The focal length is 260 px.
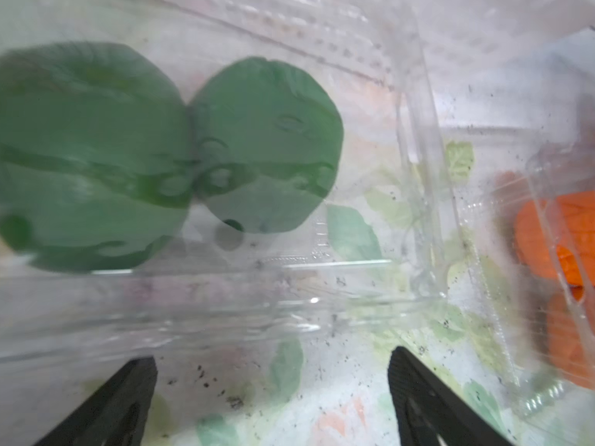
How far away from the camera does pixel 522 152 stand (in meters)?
0.239

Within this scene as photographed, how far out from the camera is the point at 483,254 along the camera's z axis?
0.655 ft

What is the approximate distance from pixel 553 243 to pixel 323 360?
0.576 feet

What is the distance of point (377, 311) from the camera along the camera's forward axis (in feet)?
0.521

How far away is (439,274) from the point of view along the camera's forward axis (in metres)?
0.181

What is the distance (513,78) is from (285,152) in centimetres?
27.9

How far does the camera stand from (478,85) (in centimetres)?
23.3

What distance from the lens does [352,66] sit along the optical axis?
0.185 m

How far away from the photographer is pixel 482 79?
23.6cm

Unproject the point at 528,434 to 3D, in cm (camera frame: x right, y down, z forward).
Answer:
(14.8, 12.8, 18.4)

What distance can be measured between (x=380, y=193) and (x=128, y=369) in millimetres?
157

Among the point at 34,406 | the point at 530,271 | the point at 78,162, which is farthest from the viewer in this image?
the point at 530,271

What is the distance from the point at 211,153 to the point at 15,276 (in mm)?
99

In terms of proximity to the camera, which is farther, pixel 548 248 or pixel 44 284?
pixel 548 248

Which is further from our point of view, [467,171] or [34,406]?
[467,171]

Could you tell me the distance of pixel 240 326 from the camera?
129mm

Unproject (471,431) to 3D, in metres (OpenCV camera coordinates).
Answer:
(0.040, 0.045, 0.065)

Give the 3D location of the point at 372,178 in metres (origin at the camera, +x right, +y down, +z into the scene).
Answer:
(0.048, -0.028, 0.175)

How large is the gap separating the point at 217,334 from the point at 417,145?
17.7cm

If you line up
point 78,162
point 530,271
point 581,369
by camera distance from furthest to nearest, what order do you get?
point 530,271
point 581,369
point 78,162

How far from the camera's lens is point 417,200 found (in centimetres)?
18.6

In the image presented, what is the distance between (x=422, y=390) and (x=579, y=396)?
8.63 inches

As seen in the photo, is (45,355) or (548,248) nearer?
(45,355)
